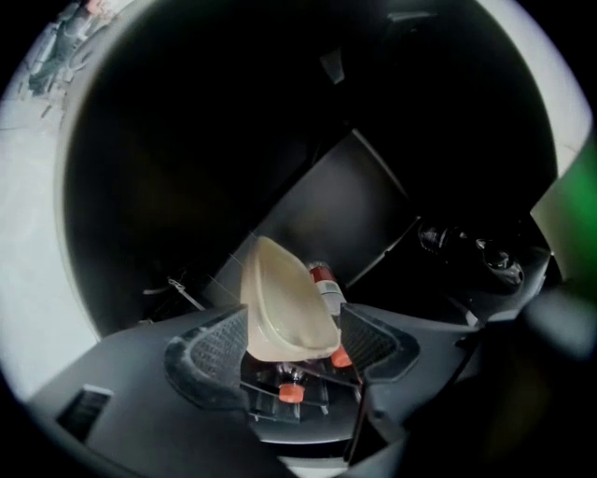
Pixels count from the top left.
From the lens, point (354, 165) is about 30.4 centimeters away.
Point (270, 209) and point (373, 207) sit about 25.2 centimeters from each other.
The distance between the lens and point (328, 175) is 31.3 centimeters.
